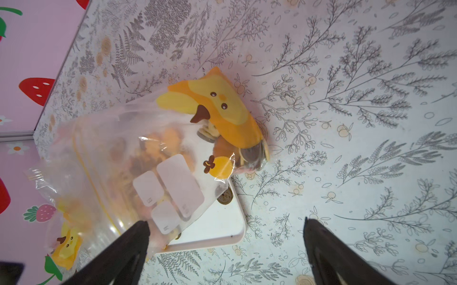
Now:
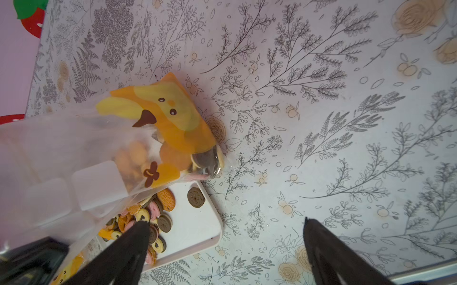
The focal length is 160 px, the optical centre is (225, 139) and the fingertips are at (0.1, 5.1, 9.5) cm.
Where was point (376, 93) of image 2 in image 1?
[440, 131]
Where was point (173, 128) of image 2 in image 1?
[225, 122]
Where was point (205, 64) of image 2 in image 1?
[259, 67]
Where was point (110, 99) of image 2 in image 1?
[169, 93]
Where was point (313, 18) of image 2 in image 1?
[387, 44]
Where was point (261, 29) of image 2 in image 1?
[327, 45]
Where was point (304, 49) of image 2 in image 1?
[369, 73]
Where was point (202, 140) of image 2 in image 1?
[253, 136]
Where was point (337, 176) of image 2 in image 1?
[379, 203]
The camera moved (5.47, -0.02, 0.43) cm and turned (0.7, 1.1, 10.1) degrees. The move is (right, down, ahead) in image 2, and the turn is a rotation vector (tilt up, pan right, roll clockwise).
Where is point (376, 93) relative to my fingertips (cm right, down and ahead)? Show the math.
Match in image 1: (440, 131)
Lens distortion: small
Corrected for the turn = (440, 131) rotated by (-0.7, -1.1, -10.1) degrees = (427, 97)
Parallax in x = 427 - 376 = 51 px
Pixels from centre = 427 - 225 = 202 px
Depth = (focal length * move right - pixels from centre * move ahead) / parallax = (160 * 5.47 - 202 * 0.43) / 51 = (875.2 - 86.86) / 51 = 788.34 / 51 = 15.5 cm
Right of the camera ~ 14.6 cm
Down from the camera ~ -4.2 cm
Offset = (right, down, depth) - fingertips = (14.6, -4.2, 15.5) - (0.1, 5.1, 9.5) = (14.5, -9.3, 6.0) cm
Is that point where the fingertips would close? no
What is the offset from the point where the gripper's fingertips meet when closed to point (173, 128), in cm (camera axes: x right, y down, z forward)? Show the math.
Match in image 1: (225, 122)
Lens distortion: small
Corrected for the turn = (225, 122) rotated by (-0.7, -1.1, -10.1) degrees = (219, 124)
Parallax in x = 219 - 173 = 46 px
Pixels from centre = 219 - 225 = -6 px
Depth = (focal length * move right - pixels from centre * move ahead) / parallax = (160 * 5.47 - (-6) * 0.43) / 46 = (875.2 - (-2.58)) / 46 = 877.78 / 46 = 19.1 cm
Right of the camera = (x - centre x) * depth / focal length = (173 - 225) * 19.1 / 160 = -6.2 cm
Down from the camera = (y - centre y) * depth / focal length = (128 - 139) * 19.1 / 160 = -1.3 cm
Offset = (right, down, depth) - fingertips = (-6.2, -1.3, 19.1) - (0.1, 5.1, 9.5) = (-6.3, -6.4, 9.6) cm
Is that point where the fingertips would close? no
